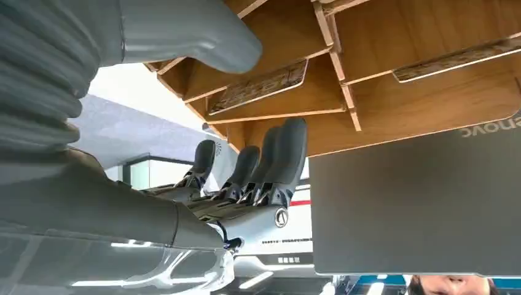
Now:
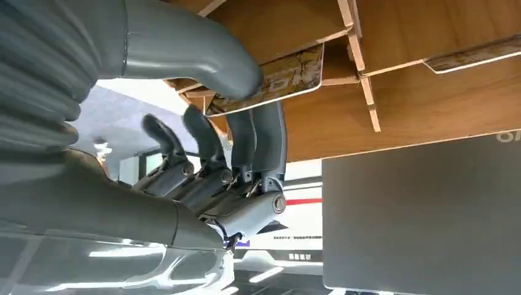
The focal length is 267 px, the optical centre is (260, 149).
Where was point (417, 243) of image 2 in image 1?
[398, 228]
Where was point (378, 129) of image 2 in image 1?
[359, 129]
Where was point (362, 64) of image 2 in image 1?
[342, 75]
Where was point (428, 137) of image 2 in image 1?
[400, 134]
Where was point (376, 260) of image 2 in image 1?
[364, 246]
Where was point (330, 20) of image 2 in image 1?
[315, 41]
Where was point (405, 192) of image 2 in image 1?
[385, 184]
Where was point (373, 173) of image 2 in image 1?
[357, 169]
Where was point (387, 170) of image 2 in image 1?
[369, 166]
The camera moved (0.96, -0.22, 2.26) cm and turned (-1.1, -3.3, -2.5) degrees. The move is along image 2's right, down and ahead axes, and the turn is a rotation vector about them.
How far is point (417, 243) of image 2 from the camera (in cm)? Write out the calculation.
In image 1: (398, 228)
Lens distortion: small
Without the rotation = (398, 228) rotated by (1.1, 3.3, 2.5) degrees = (414, 231)
Shift in y = 231 − 243 = -12 px
Pixels from centre = 231 − 149 = 82 px
Depth = (focal length × move down − pixels from centre × move ahead) ÷ shift = (267 × (-0.22) − 82 × 2.26) ÷ (-12) = (-58.74 − 185.32) ÷ (-12) = -244.06 ÷ (-12) = 20.3 cm
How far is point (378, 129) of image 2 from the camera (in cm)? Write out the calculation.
In image 1: (359, 129)
Lens distortion: small
Without the rotation = (359, 129) rotated by (1.1, 3.3, 2.5) degrees = (378, 128)
Shift in y = 128 − 129 = -1 px, too small to triangulate
Estimated depth ≈ 16.6 cm
